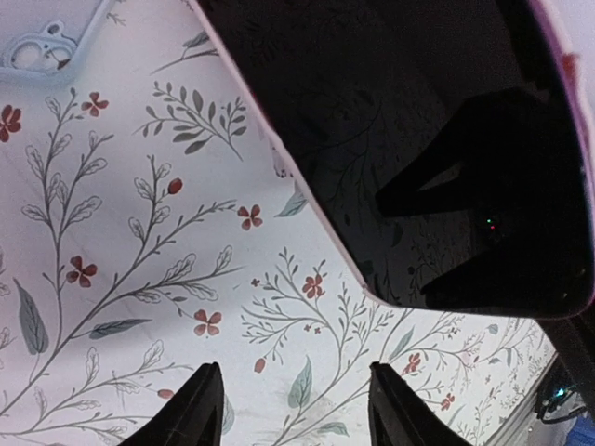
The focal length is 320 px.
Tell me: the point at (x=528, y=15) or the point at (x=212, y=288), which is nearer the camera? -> The point at (x=528, y=15).
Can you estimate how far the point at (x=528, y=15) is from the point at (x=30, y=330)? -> Around 188mm.
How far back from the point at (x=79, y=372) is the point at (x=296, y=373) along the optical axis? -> Around 48mm.
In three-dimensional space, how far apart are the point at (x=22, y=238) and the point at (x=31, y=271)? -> Around 15mm.
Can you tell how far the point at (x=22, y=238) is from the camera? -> Around 103mm.
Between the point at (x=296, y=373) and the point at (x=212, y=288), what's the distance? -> Around 67mm.
